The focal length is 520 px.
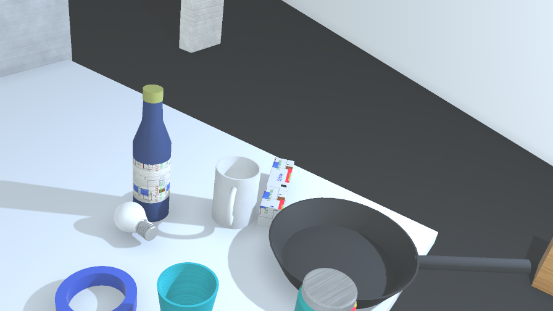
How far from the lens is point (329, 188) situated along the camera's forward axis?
3.400ft

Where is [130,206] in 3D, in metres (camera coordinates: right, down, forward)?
(-0.231, 0.081, 0.827)

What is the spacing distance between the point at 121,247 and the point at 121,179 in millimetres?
185

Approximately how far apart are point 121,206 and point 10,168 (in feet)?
0.89

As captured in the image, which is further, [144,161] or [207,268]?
[144,161]

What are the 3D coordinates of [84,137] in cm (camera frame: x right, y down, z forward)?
(-39.5, -3.7, 107.4)

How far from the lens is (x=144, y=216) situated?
2.720ft

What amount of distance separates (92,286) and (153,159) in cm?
20.4

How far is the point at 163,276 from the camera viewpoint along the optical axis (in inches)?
25.84

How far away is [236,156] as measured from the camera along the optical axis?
2.947 feet

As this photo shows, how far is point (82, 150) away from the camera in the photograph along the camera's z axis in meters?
1.03

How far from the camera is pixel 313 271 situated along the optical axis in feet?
2.02

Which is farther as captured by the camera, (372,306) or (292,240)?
(292,240)

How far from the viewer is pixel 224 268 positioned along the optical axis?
80.7 cm

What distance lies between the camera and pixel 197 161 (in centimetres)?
105.3

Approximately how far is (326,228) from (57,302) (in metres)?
0.45

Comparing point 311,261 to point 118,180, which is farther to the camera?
point 118,180
